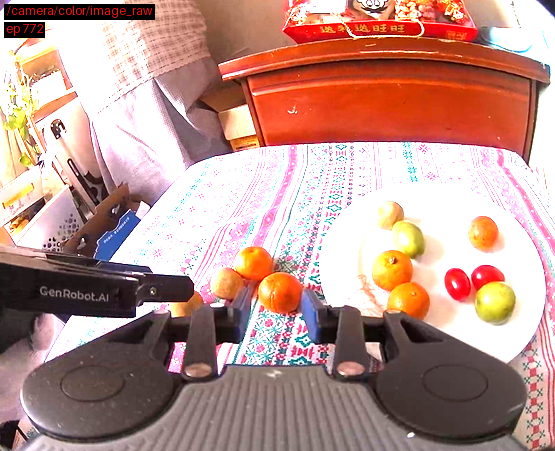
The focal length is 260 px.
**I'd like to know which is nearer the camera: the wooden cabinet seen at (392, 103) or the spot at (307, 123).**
wooden cabinet seen at (392, 103)

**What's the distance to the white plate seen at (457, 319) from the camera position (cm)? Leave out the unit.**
14.1

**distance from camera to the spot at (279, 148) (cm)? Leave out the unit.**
36.7

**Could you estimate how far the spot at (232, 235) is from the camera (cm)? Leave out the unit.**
27.5

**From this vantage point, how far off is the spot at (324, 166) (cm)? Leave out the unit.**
33.7

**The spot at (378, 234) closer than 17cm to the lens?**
Nope

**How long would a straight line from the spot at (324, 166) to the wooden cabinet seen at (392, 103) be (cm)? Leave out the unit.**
13.2

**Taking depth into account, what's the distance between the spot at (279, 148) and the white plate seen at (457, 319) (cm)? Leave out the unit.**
31.7

